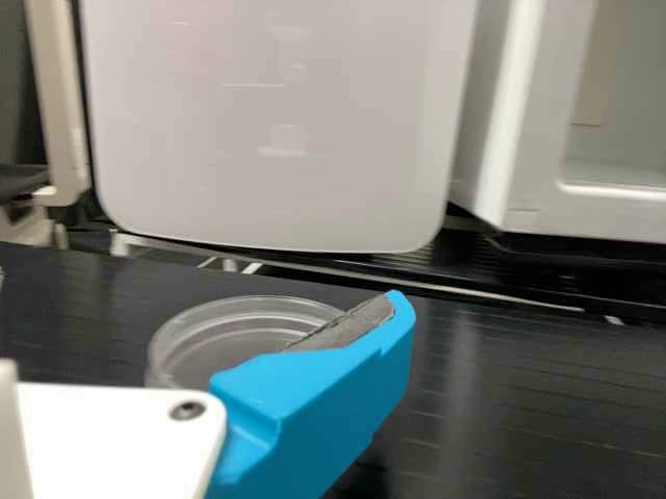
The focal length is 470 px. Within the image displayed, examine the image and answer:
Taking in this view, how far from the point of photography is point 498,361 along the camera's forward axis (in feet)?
0.79

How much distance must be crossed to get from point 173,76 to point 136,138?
55 millimetres

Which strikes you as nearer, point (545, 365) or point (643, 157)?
point (545, 365)

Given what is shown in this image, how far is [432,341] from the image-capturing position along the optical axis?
9.93 inches

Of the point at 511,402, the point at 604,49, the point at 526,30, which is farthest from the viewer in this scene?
the point at 604,49

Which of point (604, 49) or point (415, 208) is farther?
point (604, 49)

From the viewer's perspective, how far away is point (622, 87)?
1.800 feet

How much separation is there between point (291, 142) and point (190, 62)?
87mm

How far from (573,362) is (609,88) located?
0.44 metres

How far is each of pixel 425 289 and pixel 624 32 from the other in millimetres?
427

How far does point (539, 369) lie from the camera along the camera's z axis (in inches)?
9.26

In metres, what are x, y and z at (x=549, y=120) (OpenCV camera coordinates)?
(0.139, -0.082, 0.302)

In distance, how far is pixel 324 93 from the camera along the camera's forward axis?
0.32 meters

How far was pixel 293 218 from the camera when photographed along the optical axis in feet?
1.17

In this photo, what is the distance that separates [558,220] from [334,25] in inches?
7.87

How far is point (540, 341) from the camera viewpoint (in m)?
0.26

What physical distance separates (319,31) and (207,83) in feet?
0.28

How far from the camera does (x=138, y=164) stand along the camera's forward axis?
1.166 feet

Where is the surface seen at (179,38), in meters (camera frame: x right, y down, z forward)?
(-0.104, -0.143, 0.320)

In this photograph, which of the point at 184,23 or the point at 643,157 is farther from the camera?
the point at 643,157

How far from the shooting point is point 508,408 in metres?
0.21

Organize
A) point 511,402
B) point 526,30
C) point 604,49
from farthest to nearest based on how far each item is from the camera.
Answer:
1. point 604,49
2. point 526,30
3. point 511,402

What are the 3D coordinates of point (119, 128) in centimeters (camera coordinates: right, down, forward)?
(-15.7, -8.9, 34.7)
